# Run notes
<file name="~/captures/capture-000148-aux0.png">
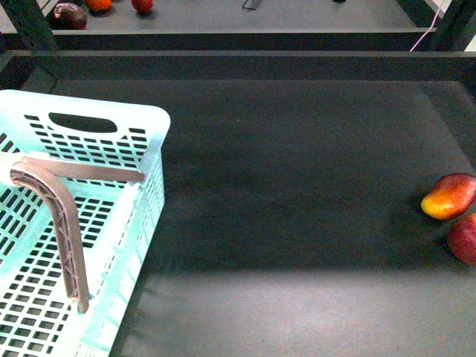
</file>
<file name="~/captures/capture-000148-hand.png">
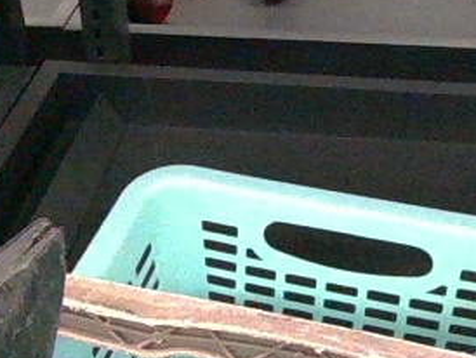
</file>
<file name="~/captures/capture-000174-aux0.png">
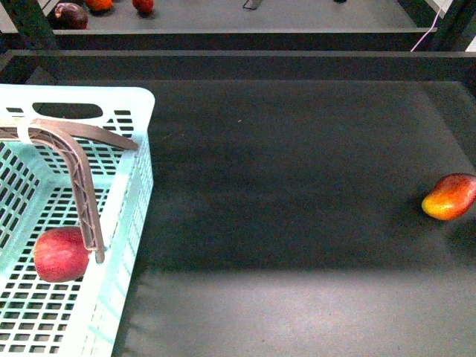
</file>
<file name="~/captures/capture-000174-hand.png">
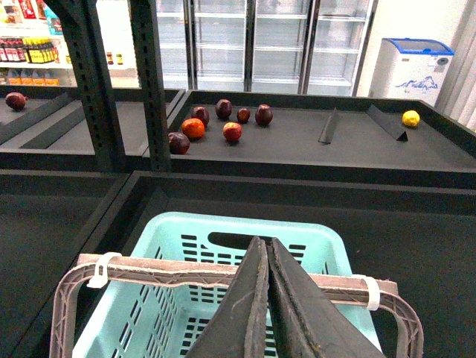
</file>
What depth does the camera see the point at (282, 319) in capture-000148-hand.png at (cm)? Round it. Roughly 22 centimetres
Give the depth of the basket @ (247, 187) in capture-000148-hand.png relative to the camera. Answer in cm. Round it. Roughly 46 centimetres
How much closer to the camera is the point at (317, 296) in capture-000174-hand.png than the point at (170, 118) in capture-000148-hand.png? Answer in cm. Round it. 77 centimetres
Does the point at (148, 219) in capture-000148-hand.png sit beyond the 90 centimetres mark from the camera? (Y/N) N
